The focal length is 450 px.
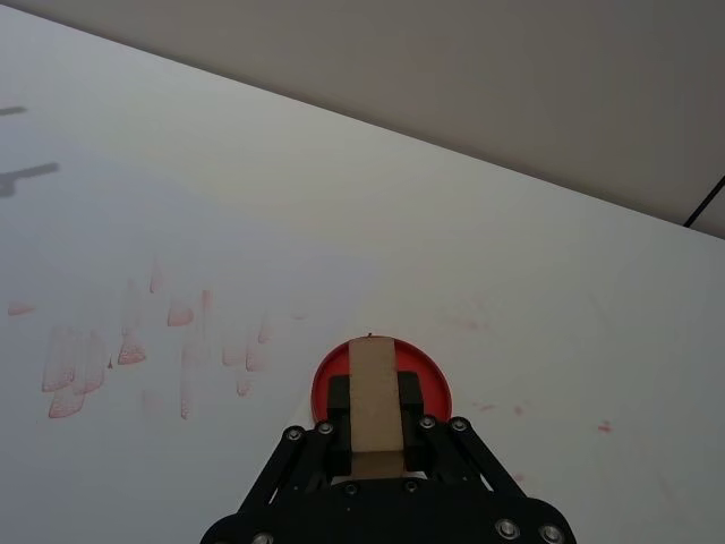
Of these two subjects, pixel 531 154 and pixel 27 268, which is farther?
pixel 531 154

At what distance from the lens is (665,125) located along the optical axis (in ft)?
1.143

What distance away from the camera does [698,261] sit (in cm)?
34.8

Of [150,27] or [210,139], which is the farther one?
[150,27]

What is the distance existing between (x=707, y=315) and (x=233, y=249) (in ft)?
1.061

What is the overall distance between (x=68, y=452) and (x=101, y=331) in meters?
0.061

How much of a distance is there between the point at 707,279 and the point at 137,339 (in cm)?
39.1

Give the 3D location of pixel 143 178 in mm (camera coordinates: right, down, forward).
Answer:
(-152, -64, 304)

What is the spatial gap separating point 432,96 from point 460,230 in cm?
14.4

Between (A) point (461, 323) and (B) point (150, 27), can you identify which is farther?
(B) point (150, 27)

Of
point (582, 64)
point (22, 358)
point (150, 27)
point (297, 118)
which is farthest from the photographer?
point (150, 27)

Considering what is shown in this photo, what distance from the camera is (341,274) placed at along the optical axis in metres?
0.275

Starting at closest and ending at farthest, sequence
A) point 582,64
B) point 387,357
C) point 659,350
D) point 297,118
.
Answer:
point 387,357 < point 659,350 < point 582,64 < point 297,118

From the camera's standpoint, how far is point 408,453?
0.142 metres

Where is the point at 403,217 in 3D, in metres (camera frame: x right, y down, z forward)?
(0.028, -0.040, 0.323)

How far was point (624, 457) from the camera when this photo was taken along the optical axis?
0.223 meters

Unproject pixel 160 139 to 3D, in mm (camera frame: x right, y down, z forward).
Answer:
(-156, -101, 338)

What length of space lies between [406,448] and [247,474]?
0.270ft

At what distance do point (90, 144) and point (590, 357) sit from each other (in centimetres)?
36.9

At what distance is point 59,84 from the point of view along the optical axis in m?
0.369

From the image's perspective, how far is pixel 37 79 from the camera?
1.205 ft

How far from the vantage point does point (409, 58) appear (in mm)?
380

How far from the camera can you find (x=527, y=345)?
263 mm
